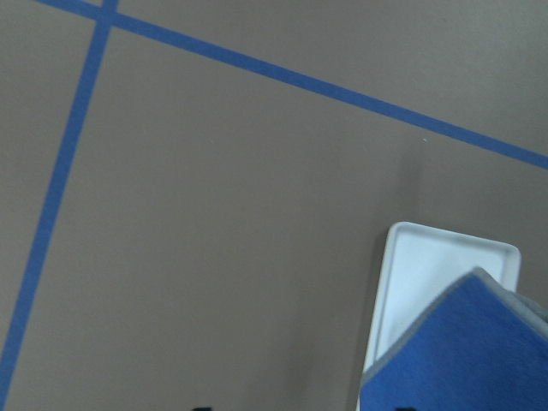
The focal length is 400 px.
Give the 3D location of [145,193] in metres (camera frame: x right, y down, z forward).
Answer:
(-0.088, -0.010, 0.273)

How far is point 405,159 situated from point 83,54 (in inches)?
9.47

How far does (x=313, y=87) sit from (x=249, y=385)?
0.220 m

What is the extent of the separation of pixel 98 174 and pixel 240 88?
11.4 cm

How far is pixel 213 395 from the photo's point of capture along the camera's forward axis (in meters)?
0.278

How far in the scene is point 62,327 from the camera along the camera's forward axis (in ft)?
0.864

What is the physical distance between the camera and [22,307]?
0.851ft

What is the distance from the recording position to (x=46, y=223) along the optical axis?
0.263m

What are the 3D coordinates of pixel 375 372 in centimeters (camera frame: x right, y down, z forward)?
(6.9, 11.3, 27.4)

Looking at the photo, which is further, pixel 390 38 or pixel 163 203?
pixel 390 38

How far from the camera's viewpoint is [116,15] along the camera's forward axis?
27.2 cm

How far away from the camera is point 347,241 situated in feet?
0.968

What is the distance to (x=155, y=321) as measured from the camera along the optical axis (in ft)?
0.895

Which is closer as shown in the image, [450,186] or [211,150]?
[211,150]

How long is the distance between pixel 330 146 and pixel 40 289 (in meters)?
0.221

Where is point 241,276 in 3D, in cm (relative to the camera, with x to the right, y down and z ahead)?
(-2.3, 4.9, 28.2)

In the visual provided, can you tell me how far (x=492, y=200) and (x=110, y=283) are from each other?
29.2 cm

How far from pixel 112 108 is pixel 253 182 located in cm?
10.8

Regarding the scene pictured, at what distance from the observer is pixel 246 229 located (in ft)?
0.930

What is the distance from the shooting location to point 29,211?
0.857 feet

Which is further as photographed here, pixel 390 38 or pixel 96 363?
pixel 390 38
